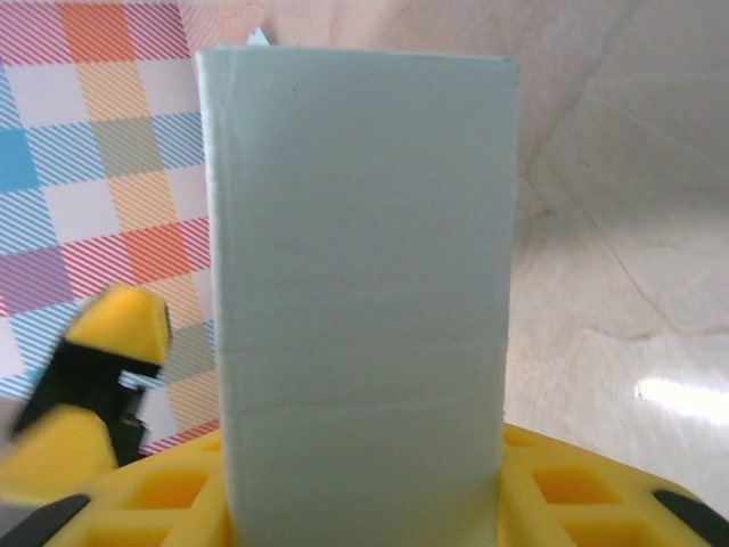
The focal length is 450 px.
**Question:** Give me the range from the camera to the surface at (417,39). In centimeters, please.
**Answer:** The camera is 20.9 cm from the surface at (417,39).

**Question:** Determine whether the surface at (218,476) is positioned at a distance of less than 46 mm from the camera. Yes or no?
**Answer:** No.

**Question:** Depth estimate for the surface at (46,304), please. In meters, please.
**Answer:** I'd say 0.666 m.

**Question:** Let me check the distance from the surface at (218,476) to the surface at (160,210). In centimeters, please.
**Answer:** It comes to 74.3 cm.

